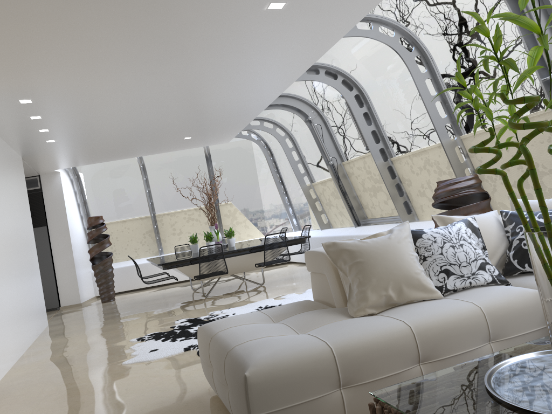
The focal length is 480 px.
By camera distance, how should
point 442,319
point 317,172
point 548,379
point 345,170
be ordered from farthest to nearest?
1. point 317,172
2. point 345,170
3. point 442,319
4. point 548,379

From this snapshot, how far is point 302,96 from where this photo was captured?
8.35 metres

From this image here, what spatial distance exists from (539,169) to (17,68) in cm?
525

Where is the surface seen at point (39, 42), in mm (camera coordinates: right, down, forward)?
(-1966, -1365, 3976)

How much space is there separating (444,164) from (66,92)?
4.68 metres

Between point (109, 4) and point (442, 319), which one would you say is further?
point (109, 4)

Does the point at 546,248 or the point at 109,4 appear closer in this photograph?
the point at 546,248

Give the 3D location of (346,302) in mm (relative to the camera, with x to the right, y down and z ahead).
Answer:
(471, 637, 3198)

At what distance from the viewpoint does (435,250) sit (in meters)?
3.06

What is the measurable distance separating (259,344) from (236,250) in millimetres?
4928

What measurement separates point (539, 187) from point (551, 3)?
3535mm

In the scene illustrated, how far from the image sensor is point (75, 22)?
3.74m

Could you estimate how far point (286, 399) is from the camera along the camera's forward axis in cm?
220

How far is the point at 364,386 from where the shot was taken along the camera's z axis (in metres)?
2.33

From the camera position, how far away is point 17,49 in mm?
4026

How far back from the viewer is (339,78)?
7.10m

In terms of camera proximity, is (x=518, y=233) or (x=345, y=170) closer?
(x=518, y=233)

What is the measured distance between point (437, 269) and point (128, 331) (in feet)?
14.9

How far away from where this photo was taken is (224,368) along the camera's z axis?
102 inches

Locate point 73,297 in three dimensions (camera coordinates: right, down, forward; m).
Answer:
(-4.31, 1.93, 10.18)

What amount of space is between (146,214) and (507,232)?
9.51m

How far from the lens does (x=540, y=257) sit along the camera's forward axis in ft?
5.11

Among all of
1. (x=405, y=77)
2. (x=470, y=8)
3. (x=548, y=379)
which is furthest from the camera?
(x=405, y=77)
